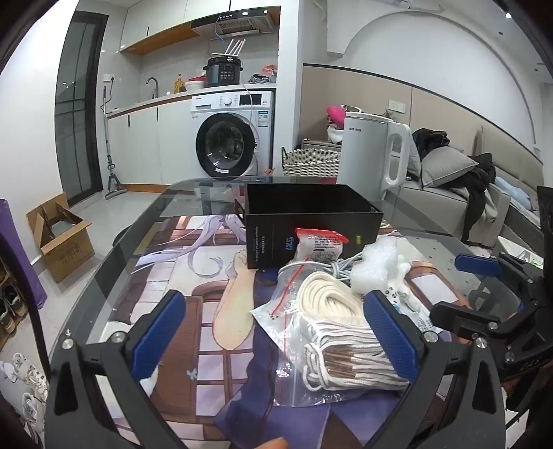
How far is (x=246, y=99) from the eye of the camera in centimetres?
121.4

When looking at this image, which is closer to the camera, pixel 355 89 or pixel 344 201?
pixel 344 201

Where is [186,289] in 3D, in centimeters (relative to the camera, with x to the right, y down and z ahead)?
(-10.1, 6.8, 22.2)

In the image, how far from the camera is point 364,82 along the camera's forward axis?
1439 millimetres

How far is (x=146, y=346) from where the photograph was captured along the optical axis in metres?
0.062

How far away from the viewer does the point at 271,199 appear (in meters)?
0.342

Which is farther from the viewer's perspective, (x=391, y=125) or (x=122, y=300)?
(x=391, y=125)

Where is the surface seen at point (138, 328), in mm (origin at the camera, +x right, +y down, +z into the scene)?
(-56, 41, 67)

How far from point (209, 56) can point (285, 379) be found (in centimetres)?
244.2

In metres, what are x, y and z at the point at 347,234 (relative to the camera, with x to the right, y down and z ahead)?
(0.092, 0.006, 0.258)

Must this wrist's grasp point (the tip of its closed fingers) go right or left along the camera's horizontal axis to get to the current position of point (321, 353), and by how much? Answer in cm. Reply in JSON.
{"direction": "right", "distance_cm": 3.5}

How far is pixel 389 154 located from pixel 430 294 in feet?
1.247

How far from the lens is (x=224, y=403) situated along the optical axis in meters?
0.116

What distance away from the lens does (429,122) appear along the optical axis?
1435 mm

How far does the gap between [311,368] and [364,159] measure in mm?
484

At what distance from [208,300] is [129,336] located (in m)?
0.155

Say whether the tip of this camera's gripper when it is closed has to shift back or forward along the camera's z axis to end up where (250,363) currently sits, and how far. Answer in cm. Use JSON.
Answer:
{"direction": "forward", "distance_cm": 2.0}

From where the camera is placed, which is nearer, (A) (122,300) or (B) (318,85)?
(A) (122,300)

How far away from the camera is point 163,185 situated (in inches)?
69.11

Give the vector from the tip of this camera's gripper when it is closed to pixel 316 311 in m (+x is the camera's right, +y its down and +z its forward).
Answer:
(0.036, 0.035, 0.040)

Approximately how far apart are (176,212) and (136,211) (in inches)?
56.67

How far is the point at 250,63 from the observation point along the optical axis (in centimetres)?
152.7

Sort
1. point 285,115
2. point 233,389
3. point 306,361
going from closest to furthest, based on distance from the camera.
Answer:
1. point 233,389
2. point 306,361
3. point 285,115

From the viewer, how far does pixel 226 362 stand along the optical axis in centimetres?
14.9

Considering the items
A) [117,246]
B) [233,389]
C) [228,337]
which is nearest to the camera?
[233,389]

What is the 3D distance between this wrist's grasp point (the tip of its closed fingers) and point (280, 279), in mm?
74

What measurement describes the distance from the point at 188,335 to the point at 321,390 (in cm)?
12.7
